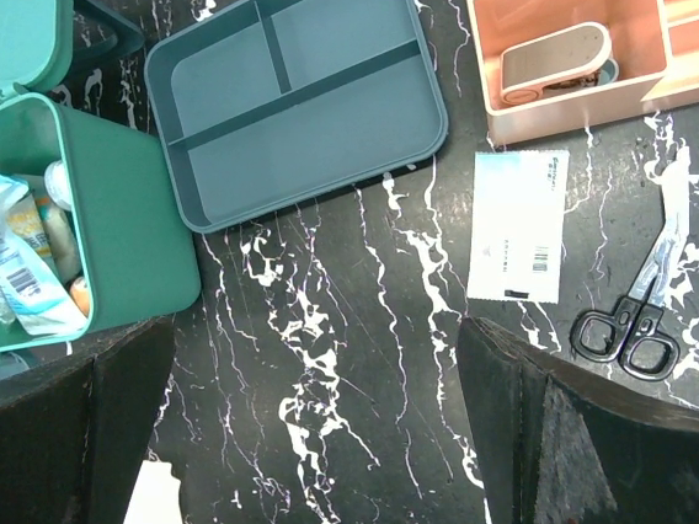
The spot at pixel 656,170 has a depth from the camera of 30.7cm.
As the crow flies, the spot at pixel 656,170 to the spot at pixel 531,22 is 12.1cm.
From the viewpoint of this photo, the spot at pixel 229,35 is 38.7cm away.
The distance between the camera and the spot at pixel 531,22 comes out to 28.8cm.
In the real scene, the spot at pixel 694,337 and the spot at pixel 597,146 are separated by 13.5cm, point to point.
